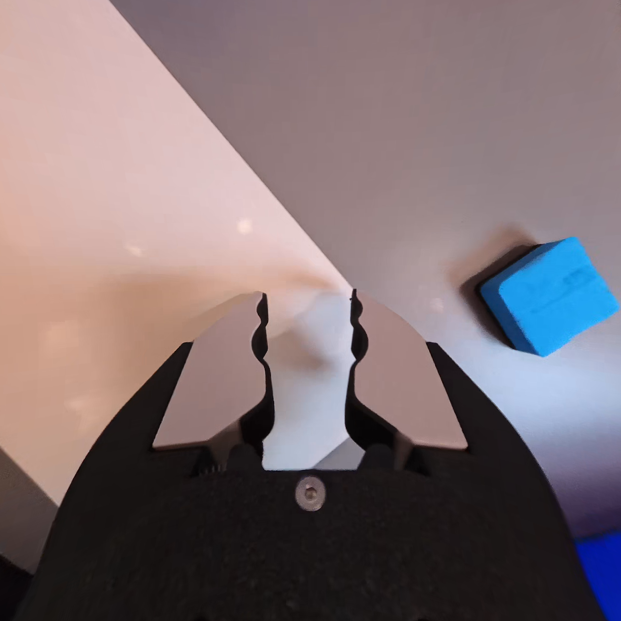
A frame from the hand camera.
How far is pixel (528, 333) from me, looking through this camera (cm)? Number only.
14.0
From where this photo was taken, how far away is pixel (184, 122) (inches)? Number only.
5.9
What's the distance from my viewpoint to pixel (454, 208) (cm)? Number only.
15.5
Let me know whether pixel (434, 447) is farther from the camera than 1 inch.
yes
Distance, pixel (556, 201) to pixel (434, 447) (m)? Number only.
0.179
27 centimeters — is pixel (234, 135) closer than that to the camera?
yes
